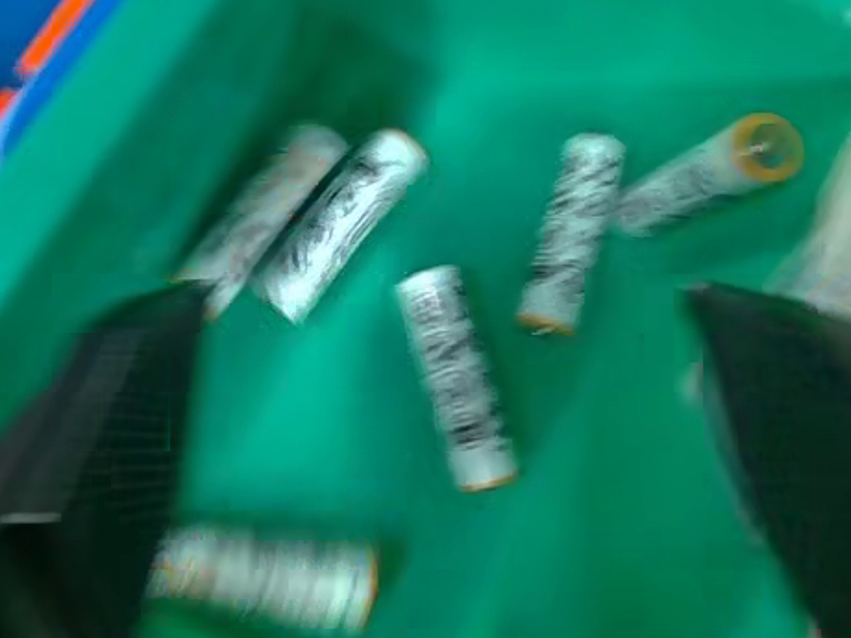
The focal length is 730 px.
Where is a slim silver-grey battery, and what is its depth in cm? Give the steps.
Position in the image: (435, 313)
Edges: (424, 270), (489, 486)
Span in the image = sqrt((489 - 424)^2 + (486 - 270)^2) = 226 px
Physical span ≈ 5.1 cm
Distance = focal length * physical span / span in the image = 730 * 5.1 / 226 = 16.5 cm
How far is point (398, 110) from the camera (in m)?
0.188
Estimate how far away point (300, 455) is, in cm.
16.7
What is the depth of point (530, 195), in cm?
18.4
